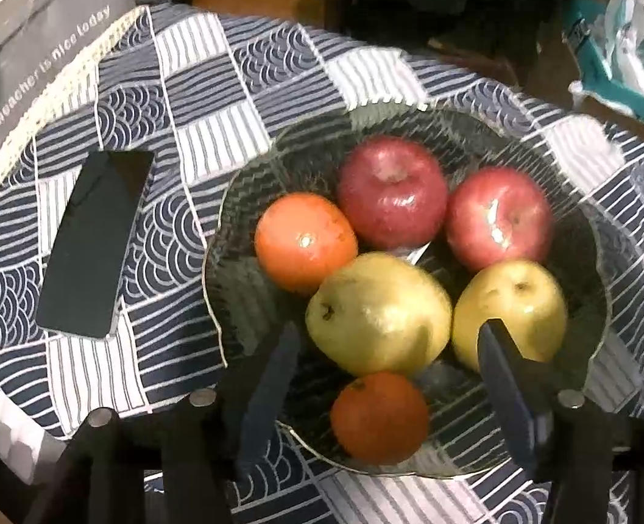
The z-distance from the camera to the point at x=618, y=103 is 38.4 centimeters.
Given the point at x=195, y=403 and the point at x=340, y=337, the farther one from the lens is the point at x=340, y=337.
From the viewpoint, the point at x=484, y=85 is farther than the point at x=269, y=485 by approximately 11.4 centimeters.
Judging by eye, the point at x=531, y=244 is 19.5 centimeters from the camera.
In camera coordinates, the point at x=206, y=35 has a depth of 32.6 centimeters.
